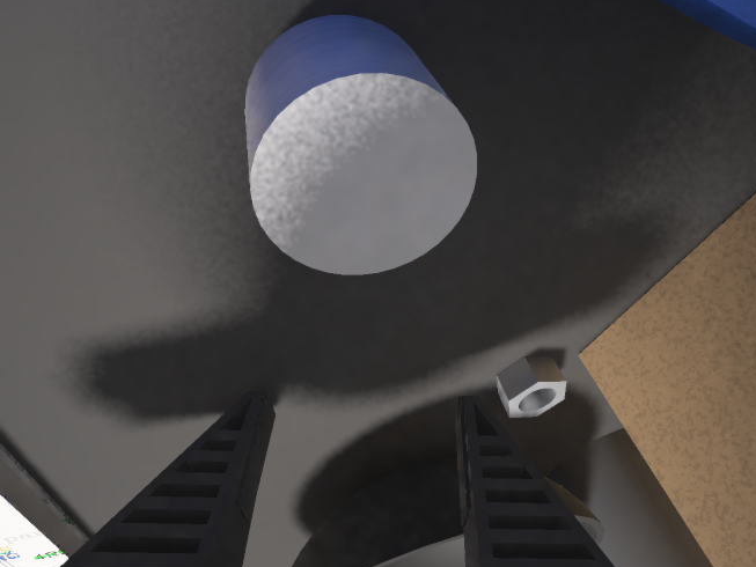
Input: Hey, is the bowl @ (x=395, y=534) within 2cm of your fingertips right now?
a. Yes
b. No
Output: b. No
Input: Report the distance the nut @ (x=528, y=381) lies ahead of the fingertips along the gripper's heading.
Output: 1.5cm
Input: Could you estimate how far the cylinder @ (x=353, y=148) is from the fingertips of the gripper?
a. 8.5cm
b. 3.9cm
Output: a. 8.5cm
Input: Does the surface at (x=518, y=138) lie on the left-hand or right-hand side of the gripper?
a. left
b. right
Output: b. right
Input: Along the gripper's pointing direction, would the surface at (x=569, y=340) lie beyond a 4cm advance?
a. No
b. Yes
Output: a. No
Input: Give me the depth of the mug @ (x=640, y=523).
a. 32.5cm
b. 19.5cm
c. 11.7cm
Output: b. 19.5cm
